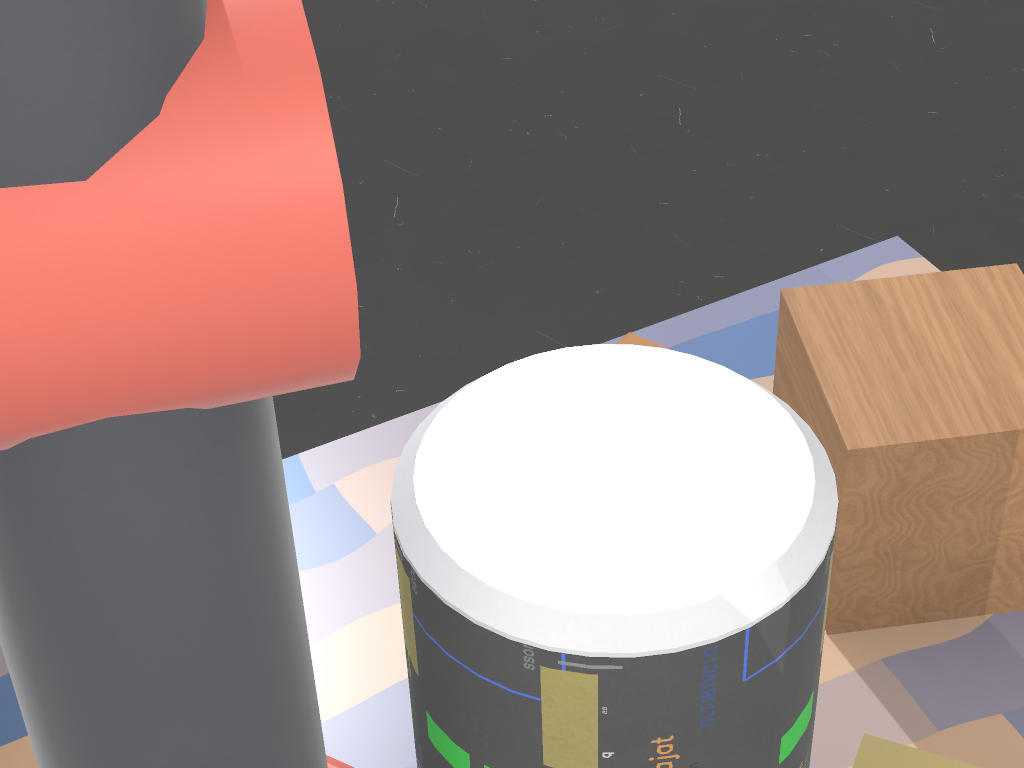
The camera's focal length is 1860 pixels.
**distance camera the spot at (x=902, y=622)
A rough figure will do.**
425 mm

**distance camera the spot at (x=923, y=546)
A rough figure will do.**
410 mm

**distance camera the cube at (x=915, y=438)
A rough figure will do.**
390 mm

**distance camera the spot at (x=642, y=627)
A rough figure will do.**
282 mm

